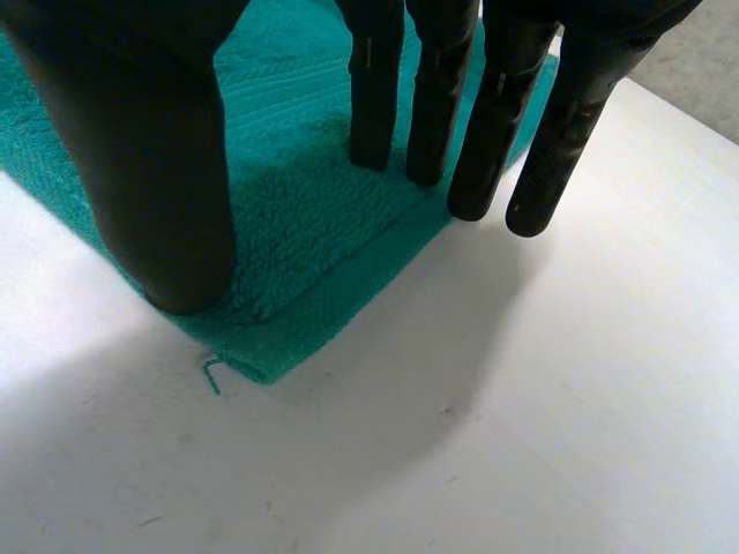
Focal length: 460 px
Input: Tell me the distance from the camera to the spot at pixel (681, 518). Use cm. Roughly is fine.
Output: ~11 centimetres
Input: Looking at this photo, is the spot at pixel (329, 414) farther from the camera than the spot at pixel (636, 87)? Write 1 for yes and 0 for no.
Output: 0
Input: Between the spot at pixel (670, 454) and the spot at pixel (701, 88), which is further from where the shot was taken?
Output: The spot at pixel (701, 88)
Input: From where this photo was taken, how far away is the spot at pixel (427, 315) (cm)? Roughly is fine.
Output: ~13 centimetres
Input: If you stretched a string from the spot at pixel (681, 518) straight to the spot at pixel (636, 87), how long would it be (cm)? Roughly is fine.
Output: ~51 centimetres
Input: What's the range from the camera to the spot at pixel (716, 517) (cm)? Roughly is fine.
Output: ~12 centimetres
